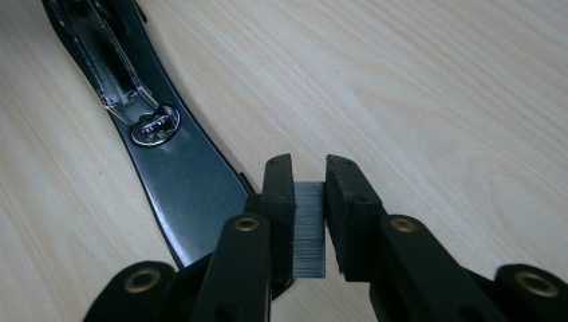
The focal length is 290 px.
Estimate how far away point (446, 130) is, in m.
0.167
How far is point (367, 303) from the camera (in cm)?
14.2
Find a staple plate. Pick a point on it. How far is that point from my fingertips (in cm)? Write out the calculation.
Where the fingertips would meet: pixel (306, 177), depth ≈ 11.2 cm
Staple plate: pixel (156, 125), depth ≈ 15.6 cm
Ahead = object depth − fingertip depth = 15.6 − 11.2 = 4.4 cm
Right of the fingertips ≈ -7.7 cm
Down from the fingertips ≈ -2.5 cm
Total distance = √(ahead² + right² + down²) = √(4.4² + (-7.7)² + (-2.5)²) = 9.2 cm
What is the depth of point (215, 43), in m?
0.191
